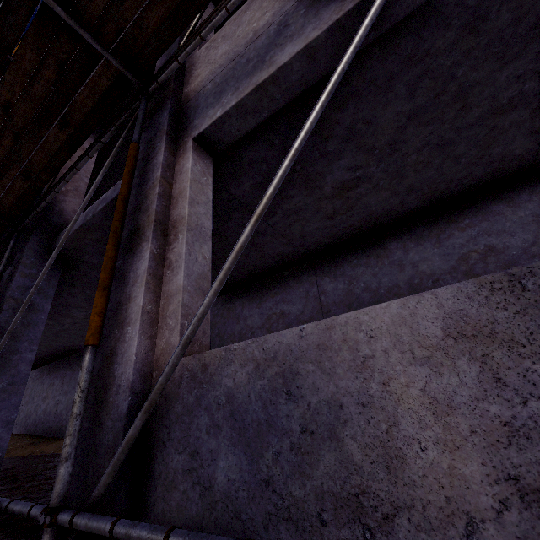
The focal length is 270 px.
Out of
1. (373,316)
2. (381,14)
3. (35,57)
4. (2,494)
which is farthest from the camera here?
(35,57)

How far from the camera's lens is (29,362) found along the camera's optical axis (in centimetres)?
440

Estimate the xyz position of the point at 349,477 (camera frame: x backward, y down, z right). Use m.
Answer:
(-0.99, 0.76, 0.29)

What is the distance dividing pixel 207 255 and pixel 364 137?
2.64m

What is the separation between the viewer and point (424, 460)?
89 centimetres

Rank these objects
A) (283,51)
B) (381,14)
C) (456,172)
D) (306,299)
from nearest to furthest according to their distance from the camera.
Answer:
(381,14) → (283,51) → (456,172) → (306,299)

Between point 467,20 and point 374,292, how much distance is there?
3843mm

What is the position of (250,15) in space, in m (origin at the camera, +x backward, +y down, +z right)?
(-3.03, -2.85, -0.22)

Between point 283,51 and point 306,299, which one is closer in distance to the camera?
point 283,51

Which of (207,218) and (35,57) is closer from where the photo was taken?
(207,218)

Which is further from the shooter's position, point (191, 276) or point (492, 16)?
point (492, 16)

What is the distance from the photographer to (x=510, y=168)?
13.9 feet

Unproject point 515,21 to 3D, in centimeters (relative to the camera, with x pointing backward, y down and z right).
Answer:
(-255, -235, 232)

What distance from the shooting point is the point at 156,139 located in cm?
295

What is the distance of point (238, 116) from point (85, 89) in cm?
204

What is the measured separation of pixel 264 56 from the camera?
2.50 metres

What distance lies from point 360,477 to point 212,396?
83cm

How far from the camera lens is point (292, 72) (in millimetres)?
2332

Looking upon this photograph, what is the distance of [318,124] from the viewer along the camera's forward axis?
3.29 m

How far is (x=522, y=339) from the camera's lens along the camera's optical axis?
0.85 metres

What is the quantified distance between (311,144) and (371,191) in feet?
4.78

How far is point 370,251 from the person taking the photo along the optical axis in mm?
5520

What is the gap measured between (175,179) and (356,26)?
1983mm
